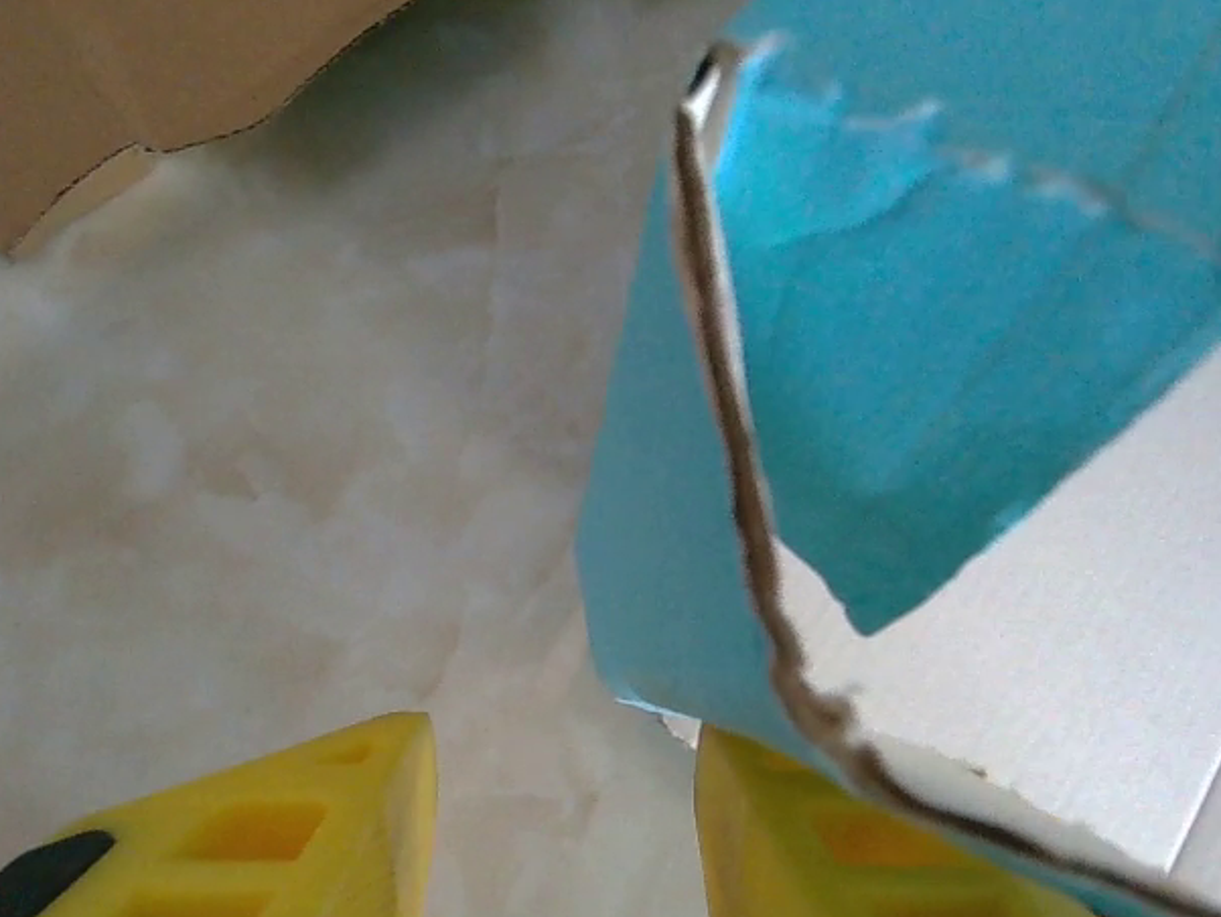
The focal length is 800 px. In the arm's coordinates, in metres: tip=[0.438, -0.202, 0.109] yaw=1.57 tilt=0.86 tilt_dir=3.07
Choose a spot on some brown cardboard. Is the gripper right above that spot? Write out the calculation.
Brown cardboard: pixel (61, 76)
Spot straight below the gripper: (534, 780)
Offset right in the image ≈ -0.141 m
Offset up in the image ≈ 0.189 m
Image right, in the arm's axes = (cos(yaw), sin(yaw)) = (cos(1.57), sin(1.57)) = (0.001, 1.000)
Image up, in the arm's axes = (-sin(yaw), cos(yaw)) = (-1.000, 0.001)
Move = offset right × image right + offset up × image up = -0.141 × (0.001, 1.000) + 0.189 × (-1.000, 0.001) = (-0.189, -0.141) m
Target = tip + move = (0.438, -0.202) + (-0.189, -0.141) = (0.249, -0.343) m
Distance to move = √((-0.189)² + (-0.141)²) = 0.236 m
Lined up (within 0.02 m)? 0.236 ≥ 0.02, so no
